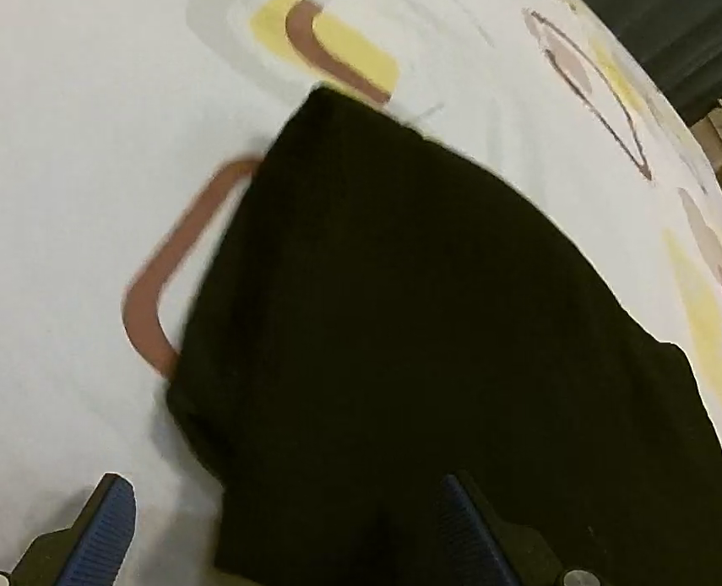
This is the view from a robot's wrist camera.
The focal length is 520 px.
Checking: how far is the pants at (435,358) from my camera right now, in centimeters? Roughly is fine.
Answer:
17 centimeters.
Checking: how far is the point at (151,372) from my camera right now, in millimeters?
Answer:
129 millimeters.
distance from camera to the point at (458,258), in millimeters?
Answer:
188 millimeters.
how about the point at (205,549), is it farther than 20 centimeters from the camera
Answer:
No.
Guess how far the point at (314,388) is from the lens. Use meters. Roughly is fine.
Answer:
0.14 meters.
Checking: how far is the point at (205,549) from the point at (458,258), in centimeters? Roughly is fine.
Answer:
13 centimeters.
